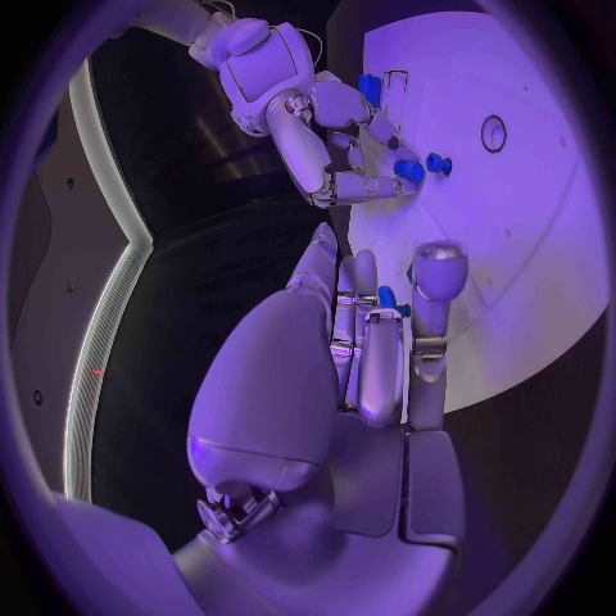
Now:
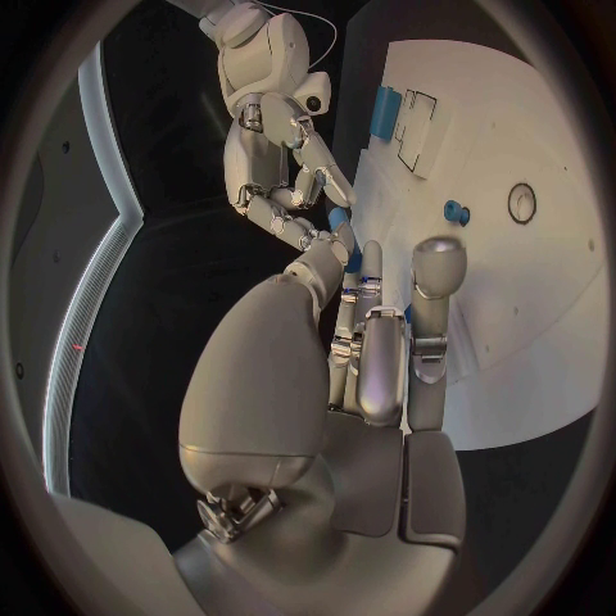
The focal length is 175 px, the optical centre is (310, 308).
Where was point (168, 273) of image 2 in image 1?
[181, 292]
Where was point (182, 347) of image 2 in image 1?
[199, 360]
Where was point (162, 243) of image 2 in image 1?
[172, 264]
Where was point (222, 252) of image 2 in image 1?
[231, 264]
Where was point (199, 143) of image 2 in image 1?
[199, 164]
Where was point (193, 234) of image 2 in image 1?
[201, 251]
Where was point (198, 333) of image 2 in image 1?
[213, 344]
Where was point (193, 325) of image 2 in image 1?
[208, 337]
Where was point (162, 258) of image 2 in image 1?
[173, 279]
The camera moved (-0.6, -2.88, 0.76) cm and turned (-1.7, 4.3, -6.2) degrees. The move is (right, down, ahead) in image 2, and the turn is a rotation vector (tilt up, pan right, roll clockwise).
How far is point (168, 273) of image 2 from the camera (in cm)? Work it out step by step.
Same point in image 1: (181, 292)
Lens distortion: too large to triangulate
Depth ~ 83.2 cm
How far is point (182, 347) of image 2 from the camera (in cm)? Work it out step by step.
Same point in image 1: (199, 360)
Lens distortion: too large to triangulate
Depth ~ 67.5 cm
